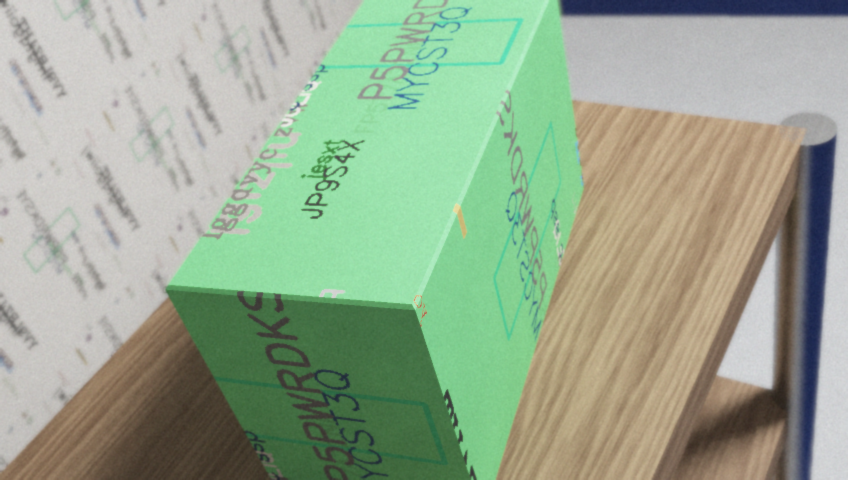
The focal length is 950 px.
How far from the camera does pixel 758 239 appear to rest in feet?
0.929

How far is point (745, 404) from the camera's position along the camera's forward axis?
1.339 feet

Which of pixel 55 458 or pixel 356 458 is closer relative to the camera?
pixel 356 458

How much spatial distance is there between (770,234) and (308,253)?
0.535 feet

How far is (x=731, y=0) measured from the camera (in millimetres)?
2743

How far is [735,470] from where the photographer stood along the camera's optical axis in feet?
1.265

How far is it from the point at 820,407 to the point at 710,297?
72.1 cm

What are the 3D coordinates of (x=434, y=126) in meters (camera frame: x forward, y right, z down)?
(0.229, 0.003, -0.028)

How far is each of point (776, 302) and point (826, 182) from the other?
64 mm

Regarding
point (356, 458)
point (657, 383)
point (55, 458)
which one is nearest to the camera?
point (356, 458)

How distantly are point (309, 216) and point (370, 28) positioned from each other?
0.274 ft

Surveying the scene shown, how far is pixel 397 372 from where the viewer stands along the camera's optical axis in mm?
201

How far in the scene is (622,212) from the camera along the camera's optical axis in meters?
0.305

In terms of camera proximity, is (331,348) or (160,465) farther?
(160,465)

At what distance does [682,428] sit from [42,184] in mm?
952

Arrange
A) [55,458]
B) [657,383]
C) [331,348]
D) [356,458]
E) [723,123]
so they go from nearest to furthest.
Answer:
[331,348], [356,458], [657,383], [55,458], [723,123]

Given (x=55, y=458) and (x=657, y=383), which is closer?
(x=657, y=383)

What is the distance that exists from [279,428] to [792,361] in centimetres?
23.5

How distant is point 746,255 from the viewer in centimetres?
27.9

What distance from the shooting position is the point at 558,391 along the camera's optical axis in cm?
25.7

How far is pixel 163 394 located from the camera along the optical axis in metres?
0.290

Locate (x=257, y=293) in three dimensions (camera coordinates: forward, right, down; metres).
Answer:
(0.198, -0.035, 0.011)

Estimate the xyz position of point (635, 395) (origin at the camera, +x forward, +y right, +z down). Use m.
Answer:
(0.250, 0.056, 0.041)
